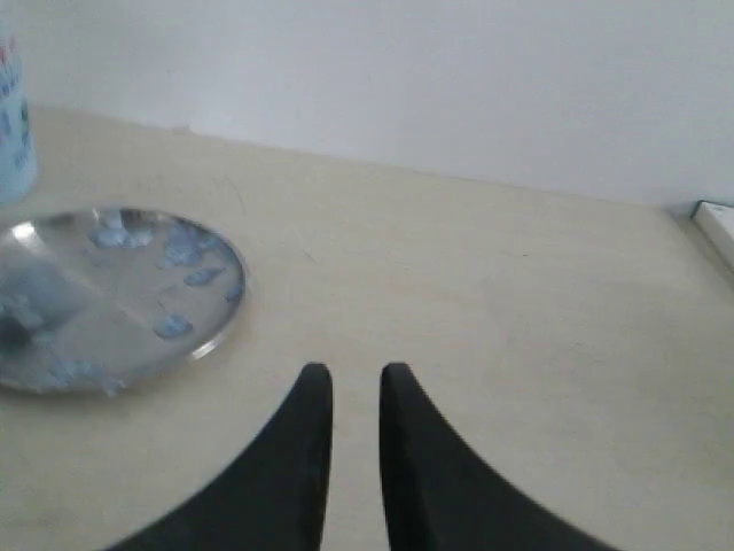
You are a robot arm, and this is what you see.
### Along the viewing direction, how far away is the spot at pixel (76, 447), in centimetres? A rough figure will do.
31 cm

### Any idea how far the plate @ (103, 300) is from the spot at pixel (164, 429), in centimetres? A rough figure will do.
13 cm

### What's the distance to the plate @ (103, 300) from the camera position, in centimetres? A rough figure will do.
41 cm

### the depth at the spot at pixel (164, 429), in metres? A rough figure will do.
0.33 m

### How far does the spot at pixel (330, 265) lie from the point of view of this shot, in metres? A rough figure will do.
0.49 m

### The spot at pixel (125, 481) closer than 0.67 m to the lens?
Yes

